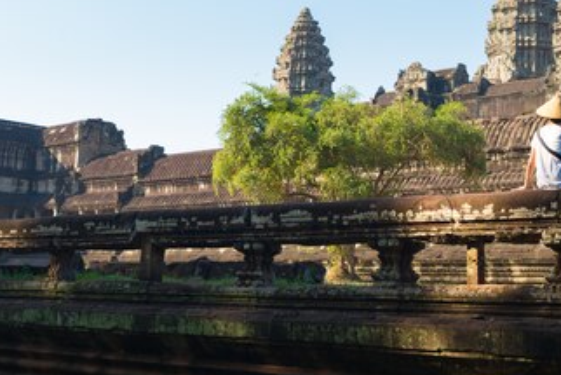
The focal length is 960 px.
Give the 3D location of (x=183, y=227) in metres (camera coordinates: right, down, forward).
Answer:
(-0.82, 0.34, 8.29)

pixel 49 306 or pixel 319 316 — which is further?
pixel 49 306

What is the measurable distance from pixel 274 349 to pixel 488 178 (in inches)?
936

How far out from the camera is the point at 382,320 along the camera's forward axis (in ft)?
20.0

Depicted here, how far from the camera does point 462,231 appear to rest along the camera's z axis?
20.9ft

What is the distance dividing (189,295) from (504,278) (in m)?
13.8

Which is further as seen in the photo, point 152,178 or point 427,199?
point 152,178

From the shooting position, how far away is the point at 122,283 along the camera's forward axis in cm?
859

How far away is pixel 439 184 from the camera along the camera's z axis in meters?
30.3

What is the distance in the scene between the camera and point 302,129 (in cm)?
2755

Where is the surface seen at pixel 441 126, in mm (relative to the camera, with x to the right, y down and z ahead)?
(4602, -1738, 27143)

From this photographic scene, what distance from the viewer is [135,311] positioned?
25.2 feet

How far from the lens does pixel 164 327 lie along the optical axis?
24.0ft

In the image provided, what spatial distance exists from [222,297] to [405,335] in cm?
226

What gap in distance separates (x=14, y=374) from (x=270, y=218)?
3064 millimetres

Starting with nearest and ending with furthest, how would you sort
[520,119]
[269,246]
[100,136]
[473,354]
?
[473,354], [269,246], [520,119], [100,136]

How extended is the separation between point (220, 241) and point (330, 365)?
1967 millimetres

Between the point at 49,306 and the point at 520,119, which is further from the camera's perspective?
the point at 520,119

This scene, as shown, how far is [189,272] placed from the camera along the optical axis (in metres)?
26.7

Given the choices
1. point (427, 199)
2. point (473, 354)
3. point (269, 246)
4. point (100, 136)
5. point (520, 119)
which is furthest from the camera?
point (100, 136)

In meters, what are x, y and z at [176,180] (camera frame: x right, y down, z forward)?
(-5.06, -0.36, 47.53)

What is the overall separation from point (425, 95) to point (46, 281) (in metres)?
70.3

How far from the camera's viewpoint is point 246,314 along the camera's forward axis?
6.89 m
